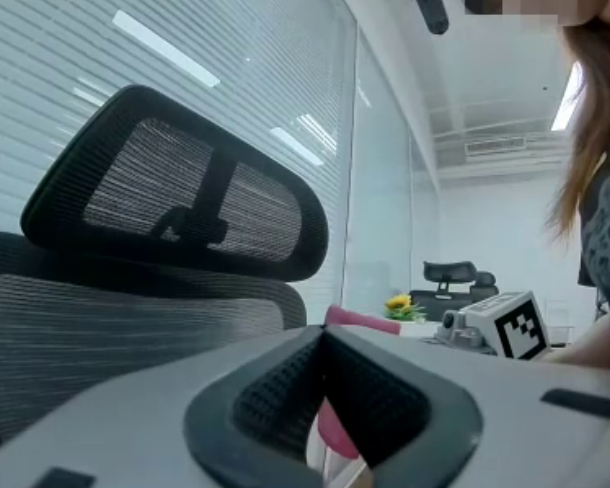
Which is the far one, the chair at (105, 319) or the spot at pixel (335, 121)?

The spot at pixel (335, 121) lies farther out.

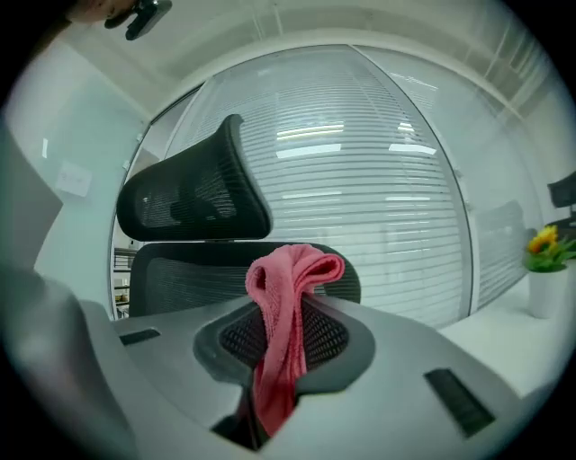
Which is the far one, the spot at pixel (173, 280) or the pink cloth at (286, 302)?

The spot at pixel (173, 280) lies farther out.

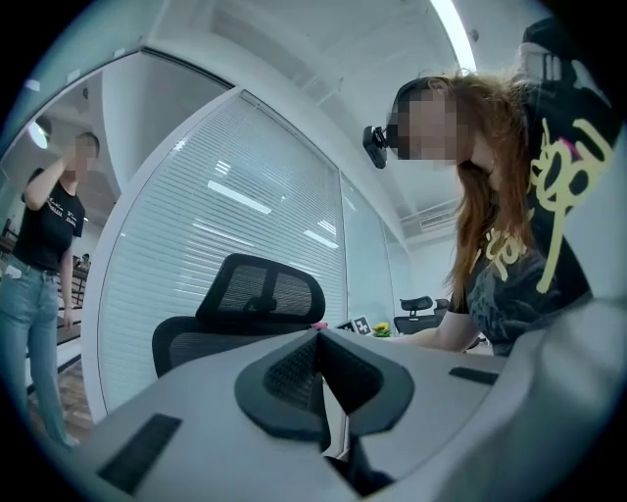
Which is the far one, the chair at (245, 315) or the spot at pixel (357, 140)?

The spot at pixel (357, 140) lies farther out.

